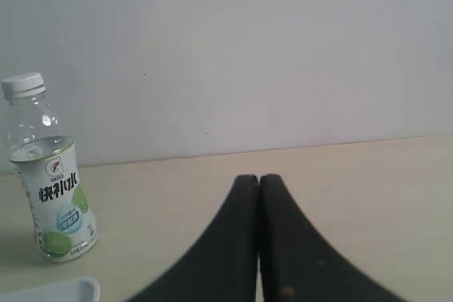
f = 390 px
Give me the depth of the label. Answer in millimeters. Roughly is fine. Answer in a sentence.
The camera is 467 mm from the label.
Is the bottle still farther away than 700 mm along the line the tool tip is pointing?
no
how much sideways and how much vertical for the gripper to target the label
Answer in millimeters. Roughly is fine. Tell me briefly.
Just 221 mm to the left and 227 mm down.
